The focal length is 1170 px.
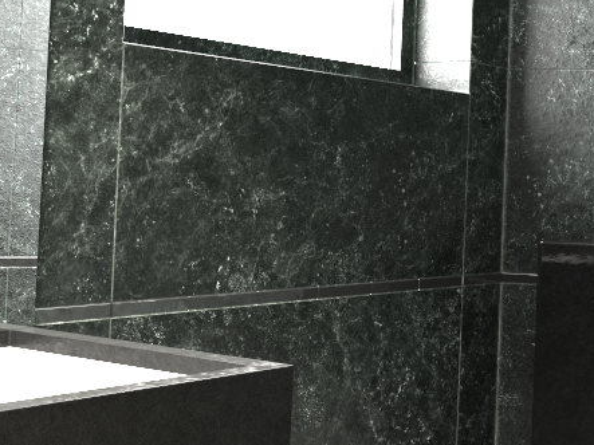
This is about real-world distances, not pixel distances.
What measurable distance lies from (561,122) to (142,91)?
1244 mm

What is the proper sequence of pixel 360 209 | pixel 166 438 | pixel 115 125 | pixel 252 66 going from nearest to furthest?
pixel 166 438
pixel 115 125
pixel 252 66
pixel 360 209

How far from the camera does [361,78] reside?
2675 millimetres

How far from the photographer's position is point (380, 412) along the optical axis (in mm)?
2785

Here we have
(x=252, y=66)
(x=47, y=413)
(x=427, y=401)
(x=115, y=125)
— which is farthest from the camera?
(x=427, y=401)

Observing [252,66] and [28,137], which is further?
[252,66]

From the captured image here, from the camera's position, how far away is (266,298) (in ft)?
8.21

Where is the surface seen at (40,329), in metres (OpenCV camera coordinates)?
(-0.40, 0.17, 2.05)

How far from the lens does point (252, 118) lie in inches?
96.4

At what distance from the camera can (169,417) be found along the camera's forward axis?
1.52m

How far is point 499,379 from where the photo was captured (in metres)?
3.13

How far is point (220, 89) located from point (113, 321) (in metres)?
0.49

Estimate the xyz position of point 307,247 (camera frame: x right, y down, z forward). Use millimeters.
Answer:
(26, 53, 2581)

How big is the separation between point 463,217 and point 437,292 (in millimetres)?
209

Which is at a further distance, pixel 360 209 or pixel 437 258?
pixel 437 258

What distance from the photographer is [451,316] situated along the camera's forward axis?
9.73 ft

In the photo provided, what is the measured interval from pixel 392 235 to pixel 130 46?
834mm

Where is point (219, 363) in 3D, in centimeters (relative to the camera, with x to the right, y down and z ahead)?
(-10, 20, 171)

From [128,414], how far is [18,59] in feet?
2.51

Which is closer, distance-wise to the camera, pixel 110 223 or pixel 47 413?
pixel 47 413

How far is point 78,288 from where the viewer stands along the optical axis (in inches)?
85.9

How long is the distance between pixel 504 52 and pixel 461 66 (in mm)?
165

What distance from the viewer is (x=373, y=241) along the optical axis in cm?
274
